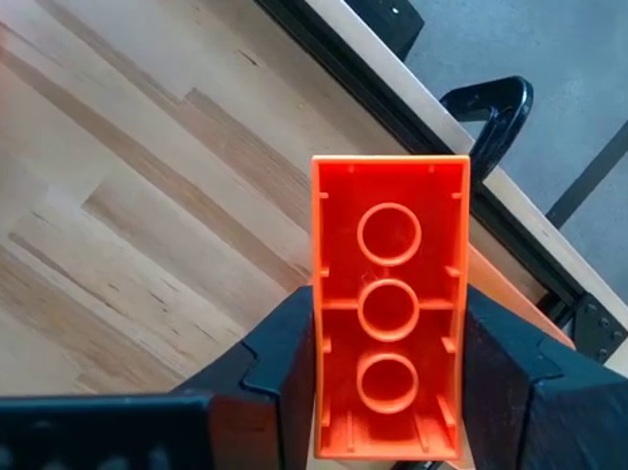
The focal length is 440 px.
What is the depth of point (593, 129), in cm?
135.4
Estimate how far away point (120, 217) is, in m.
0.31
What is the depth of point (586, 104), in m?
1.33
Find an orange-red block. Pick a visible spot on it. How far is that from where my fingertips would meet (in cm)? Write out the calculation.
Where the fingertips would meet: at (380, 302), depth ≈ 10.9 cm
Orange-red block: at (390, 201), depth ≈ 9.0 cm
Ahead = object depth - fingertip depth = 9.0 - 10.9 = -1.9 cm
Right of the fingertips ≈ 0.0 cm
Down from the fingertips ≈ -2.4 cm
Distance = √(ahead² + right² + down²) = √((-1.9)² + 0.0² + (-2.4)²) = 3.1 cm
